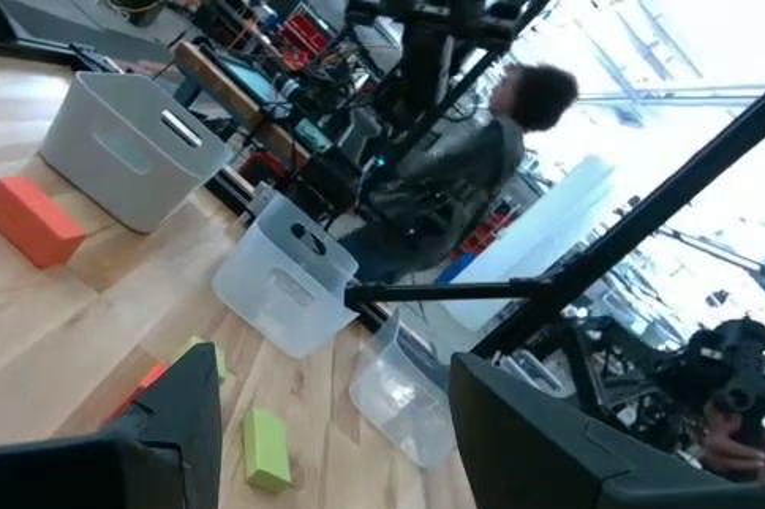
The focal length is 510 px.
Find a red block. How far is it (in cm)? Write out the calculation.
Position in the image: (19, 211)
Opposite edges: (11, 241), (50, 200)
Span in pixels = sqrt((50 - 11)^2 + (241 - 200)^2) = 57 px
True span ≈ 3.9 cm
Depth = focal length * true span / span in pixels = 510 * 3.9 / 57 = 34.9 cm
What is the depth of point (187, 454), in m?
0.07
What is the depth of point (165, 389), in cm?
8.1
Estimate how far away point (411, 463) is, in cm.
55.1
